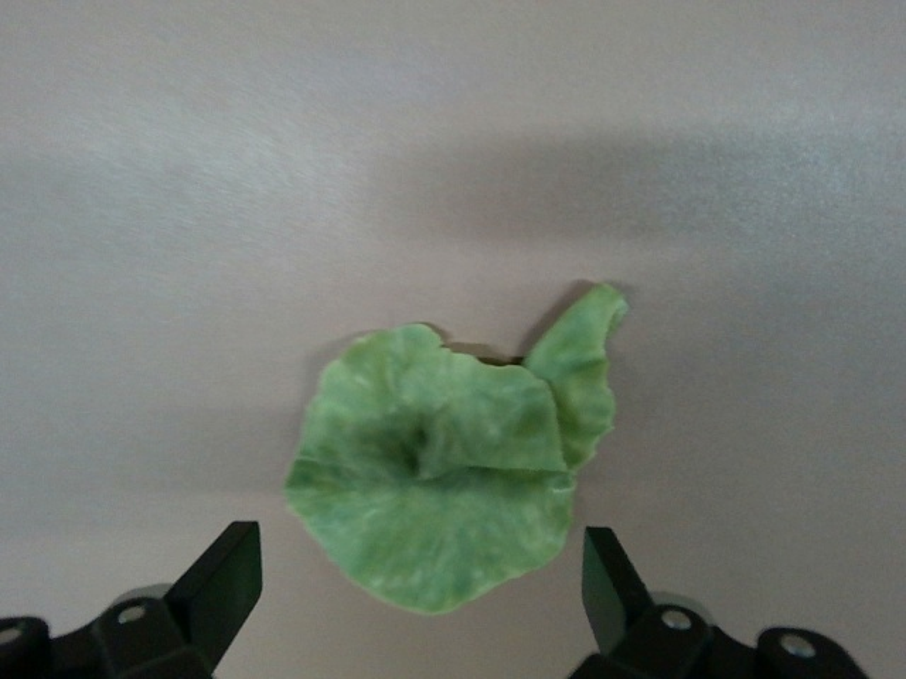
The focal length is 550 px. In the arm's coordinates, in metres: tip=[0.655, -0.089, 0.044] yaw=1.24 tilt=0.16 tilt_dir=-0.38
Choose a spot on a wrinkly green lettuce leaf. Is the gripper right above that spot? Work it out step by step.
Wrinkly green lettuce leaf: pixel (432, 480)
Spot straight below the gripper: (430, 481)
Offset right in the image ≈ 0.000 m
Offset up in the image ≈ 0.000 m
Image right, in the arm's axes = (cos(yaw), sin(yaw)) = (cos(1.24), sin(1.24)) = (0.325, 0.946)
Image up, in the arm's axes = (-sin(yaw), cos(yaw)) = (-0.946, 0.325)
Move = offset right × image right + offset up × image up = 0.000 × (0.325, 0.946) + 0.000 × (-0.946, 0.325) = (0.000, 0.000) m
Goal = tip + move = (0.655, -0.089) + (0.000, 0.000) = (0.655, -0.089) m
Length of the move = √(0.000² + 0.000²) = 0.000 m
Lined up (within 0.02 m)? 0.000 < 0.02, so yes
